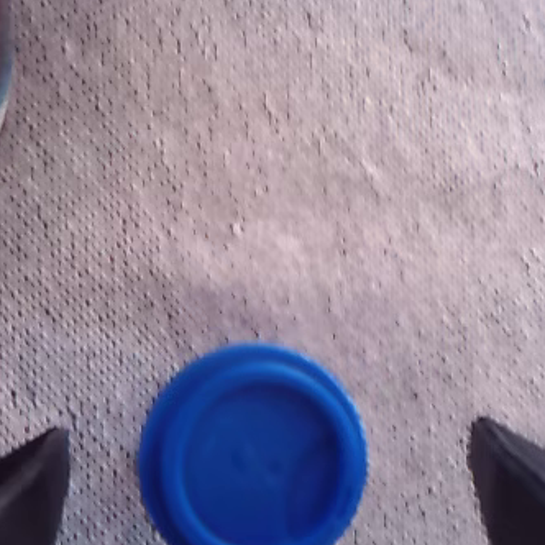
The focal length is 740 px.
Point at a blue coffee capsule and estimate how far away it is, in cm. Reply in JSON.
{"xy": [253, 462], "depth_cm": 11.5}
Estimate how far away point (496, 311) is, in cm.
17.1
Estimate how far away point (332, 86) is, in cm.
16.5
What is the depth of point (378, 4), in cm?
16.8
